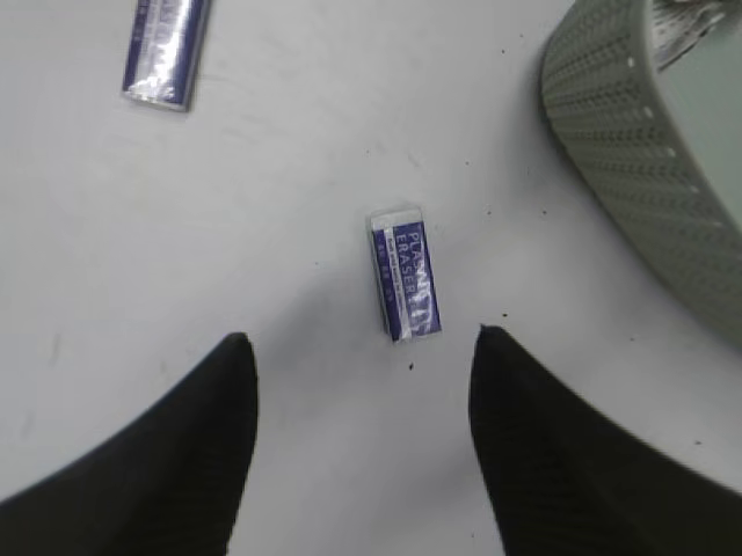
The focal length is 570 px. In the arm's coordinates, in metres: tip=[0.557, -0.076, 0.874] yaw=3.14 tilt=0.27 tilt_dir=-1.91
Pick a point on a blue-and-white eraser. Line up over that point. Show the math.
Blue-and-white eraser: pixel (398, 232)
Where the gripper would land: (338, 277)
Offset right in the image ~ 0.022 m
Offset up in the image ~ 0.018 m
Image right, in the arm's axes = (cos(yaw), sin(yaw)) = (cos(3.14), sin(3.14)) = (-1.000, 0.002)
Image up, in the arm's axes = (-sin(yaw), cos(yaw)) = (-0.002, -1.000)
Move = offset right * image right + offset up * image up = 0.022 * (-1.000, 0.002) + 0.018 * (-0.002, -1.000) = (-0.022, -0.018) m
New position = tip + move = (0.557, -0.076) + (-0.022, -0.018) = (0.535, -0.094) m
Distance to move = sqrt((-0.022)**2 + (-0.018)**2) = 0.028 m
Lined up before the move (within 0.02 m)? 0.028 >= 0.02, so no
